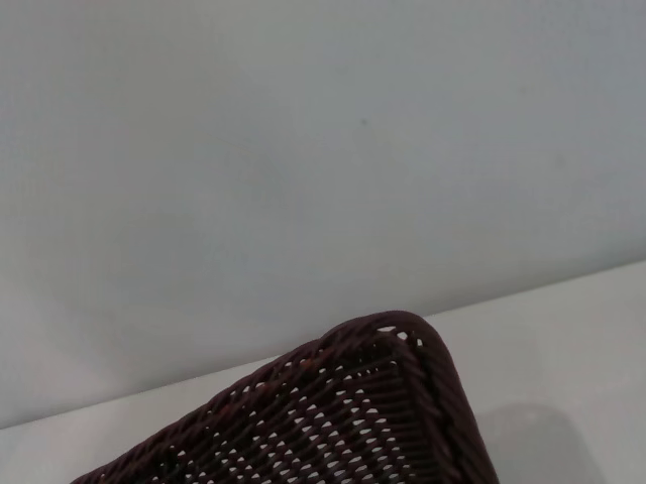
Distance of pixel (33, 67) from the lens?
378 mm
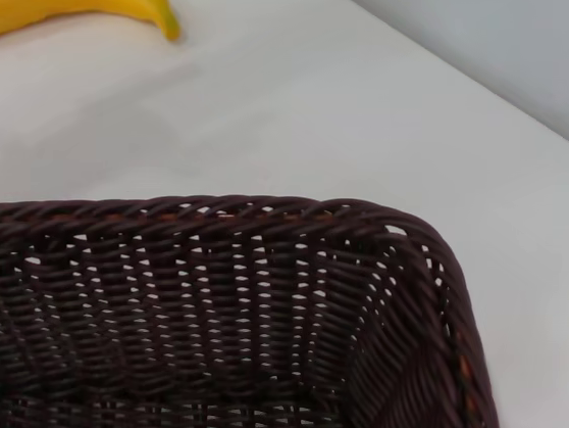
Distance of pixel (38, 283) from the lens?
258 mm
